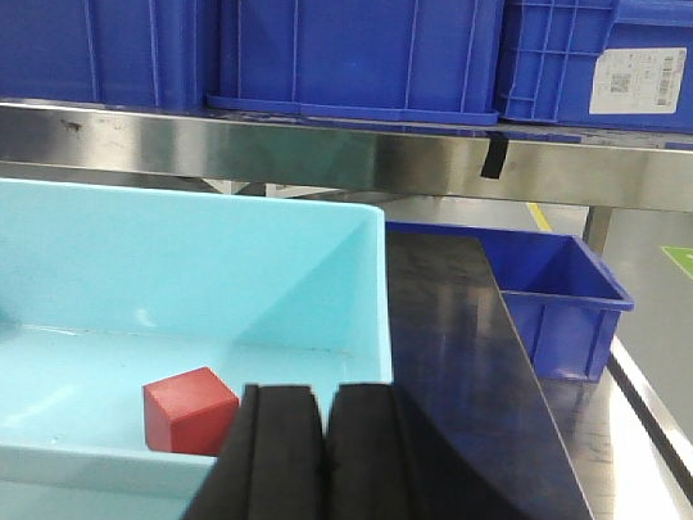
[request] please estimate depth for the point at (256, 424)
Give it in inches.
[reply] Its depth is about 3.9 inches.
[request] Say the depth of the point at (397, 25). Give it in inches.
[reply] I'd say 28.8 inches.
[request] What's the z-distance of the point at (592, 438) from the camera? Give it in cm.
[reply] About 103.8 centimetres from the camera.
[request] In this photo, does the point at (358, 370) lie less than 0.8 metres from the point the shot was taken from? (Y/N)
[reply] Y.
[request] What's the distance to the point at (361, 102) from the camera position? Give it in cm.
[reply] I'd estimate 76.0 centimetres.
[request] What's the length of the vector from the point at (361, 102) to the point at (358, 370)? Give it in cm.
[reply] ~48.7 centimetres
